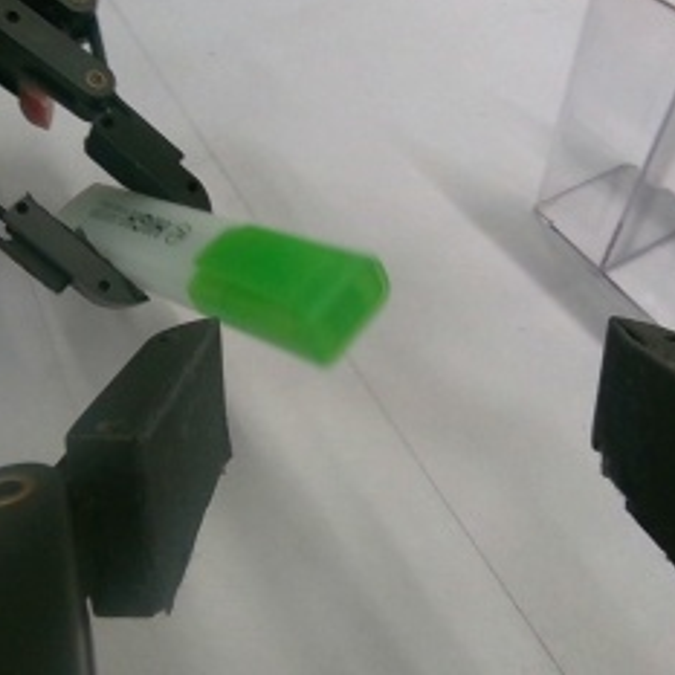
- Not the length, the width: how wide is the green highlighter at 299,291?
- 0.024m
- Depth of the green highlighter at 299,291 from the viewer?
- 0.138m
